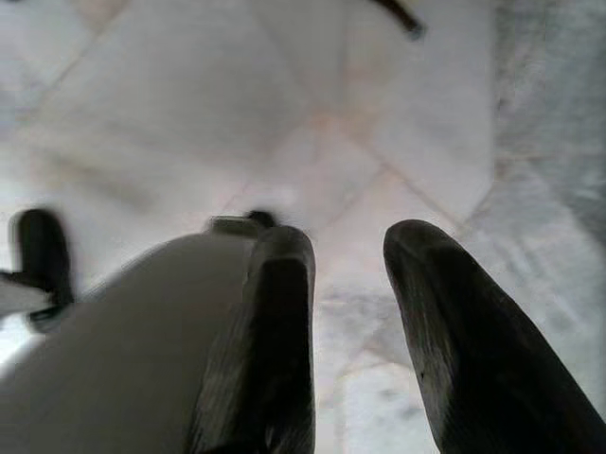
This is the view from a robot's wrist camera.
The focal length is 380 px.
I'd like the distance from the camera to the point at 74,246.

Close to 59.9 cm.

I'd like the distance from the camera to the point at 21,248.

Close to 56.3 cm.

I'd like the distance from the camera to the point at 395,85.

Close to 62.0 cm.

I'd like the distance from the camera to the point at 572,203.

Close to 65.7 cm.

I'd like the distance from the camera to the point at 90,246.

Close to 60.0 cm.

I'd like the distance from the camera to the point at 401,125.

Close to 62.6 cm.

